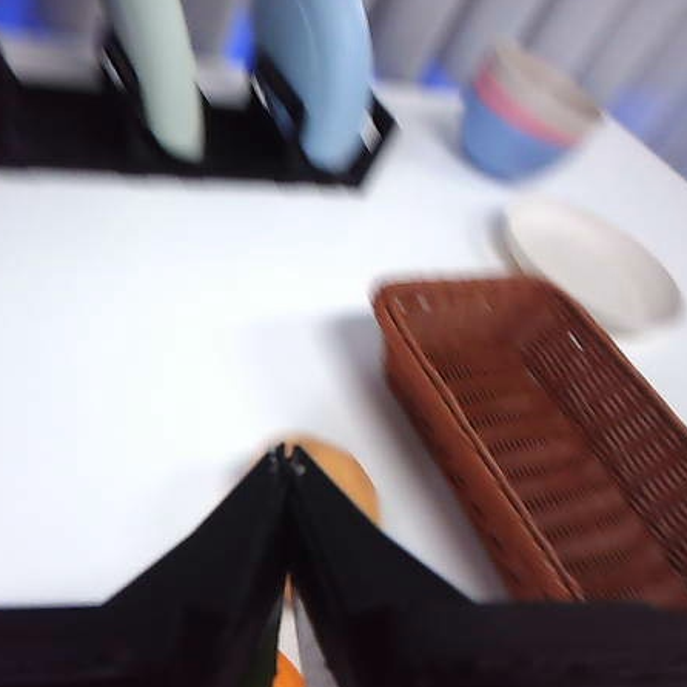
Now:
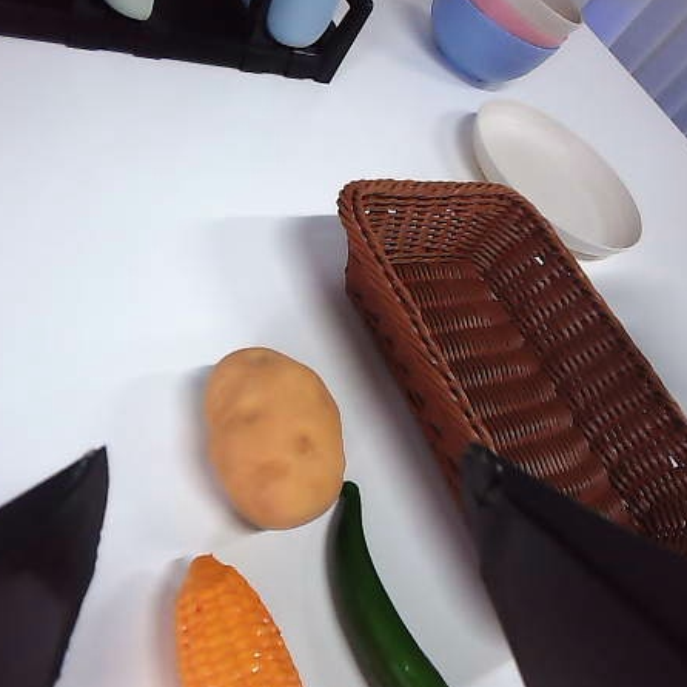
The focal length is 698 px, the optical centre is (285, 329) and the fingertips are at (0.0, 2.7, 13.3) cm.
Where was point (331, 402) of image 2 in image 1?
[369, 483]
